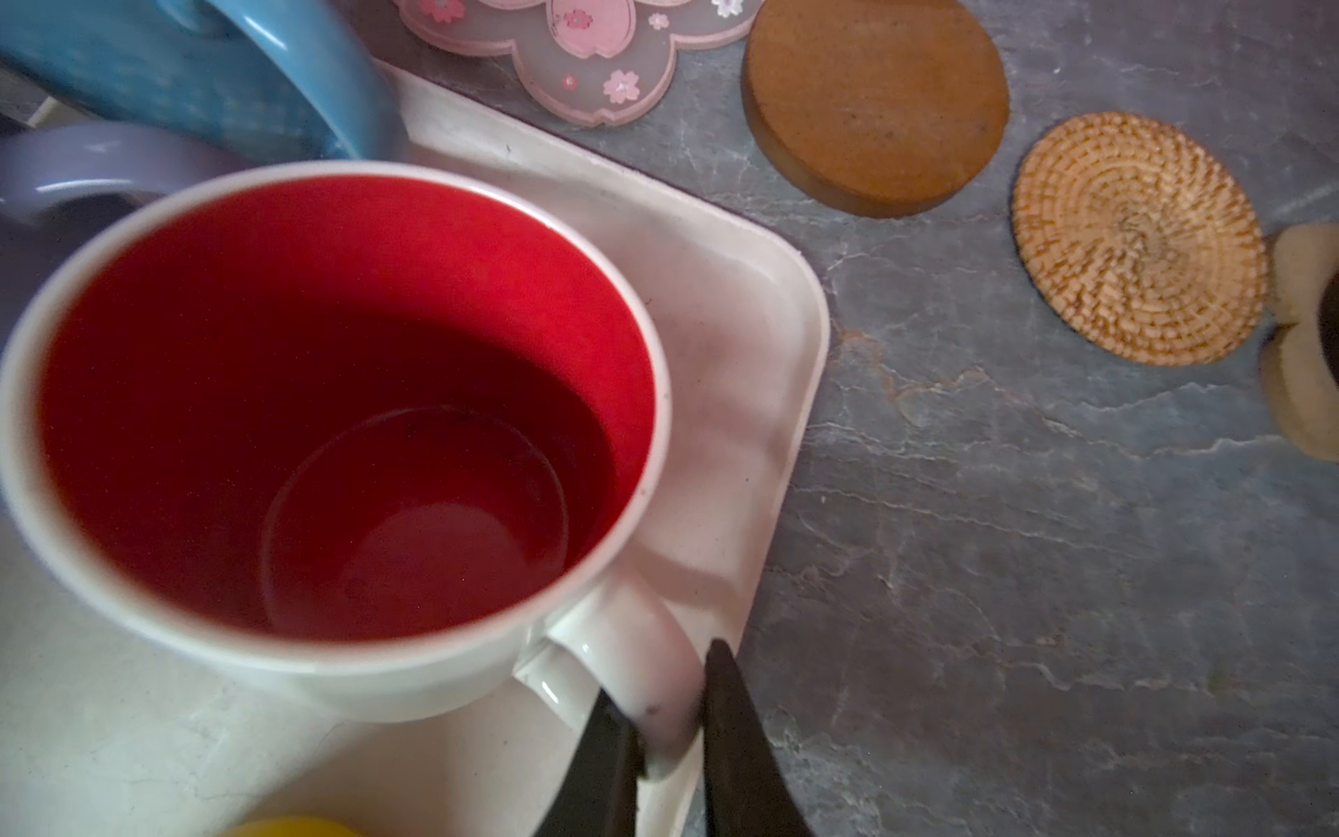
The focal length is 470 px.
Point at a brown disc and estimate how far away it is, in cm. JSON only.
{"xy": [876, 91], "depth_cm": 18.9}
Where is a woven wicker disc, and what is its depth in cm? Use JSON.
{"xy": [1137, 228], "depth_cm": 19.4}
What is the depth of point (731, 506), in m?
0.16
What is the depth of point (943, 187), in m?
0.18
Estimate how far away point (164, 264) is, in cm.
7.0
